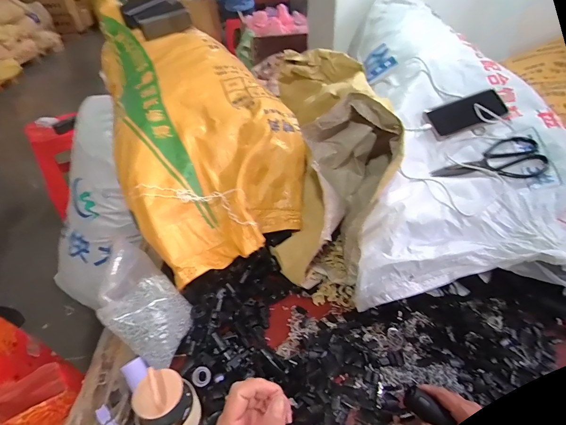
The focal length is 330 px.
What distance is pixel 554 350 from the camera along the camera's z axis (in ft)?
1.796

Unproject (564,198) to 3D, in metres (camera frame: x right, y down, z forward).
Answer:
(0.487, -0.024, 0.573)

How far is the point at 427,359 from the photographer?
1.751ft

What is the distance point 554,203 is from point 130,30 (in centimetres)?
105.3

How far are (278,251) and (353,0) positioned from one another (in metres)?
0.840

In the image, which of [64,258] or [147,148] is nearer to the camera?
[147,148]

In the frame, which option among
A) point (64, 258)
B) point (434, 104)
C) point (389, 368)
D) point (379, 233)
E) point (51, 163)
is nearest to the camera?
point (389, 368)

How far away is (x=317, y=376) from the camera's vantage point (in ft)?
1.703

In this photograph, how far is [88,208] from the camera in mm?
1148

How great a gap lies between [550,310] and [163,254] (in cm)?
70.8

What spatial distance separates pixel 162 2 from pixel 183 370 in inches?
36.33

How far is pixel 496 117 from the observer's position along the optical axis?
0.626 metres

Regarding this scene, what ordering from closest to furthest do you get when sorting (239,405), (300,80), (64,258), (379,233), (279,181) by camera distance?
(239,405), (379,233), (279,181), (300,80), (64,258)

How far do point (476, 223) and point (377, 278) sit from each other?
7.87 inches

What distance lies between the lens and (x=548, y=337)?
1.868 ft

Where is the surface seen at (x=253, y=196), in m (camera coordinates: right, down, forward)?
(-0.061, -0.032, 0.676)

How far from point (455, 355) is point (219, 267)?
1.410 feet

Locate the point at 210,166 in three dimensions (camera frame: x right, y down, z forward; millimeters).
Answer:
(-149, -93, 678)

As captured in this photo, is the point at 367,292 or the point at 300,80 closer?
the point at 367,292

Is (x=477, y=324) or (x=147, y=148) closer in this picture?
(x=477, y=324)

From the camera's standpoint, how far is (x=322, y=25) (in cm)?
132.1

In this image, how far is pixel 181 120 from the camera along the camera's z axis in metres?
0.699

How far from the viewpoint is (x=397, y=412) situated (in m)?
0.490
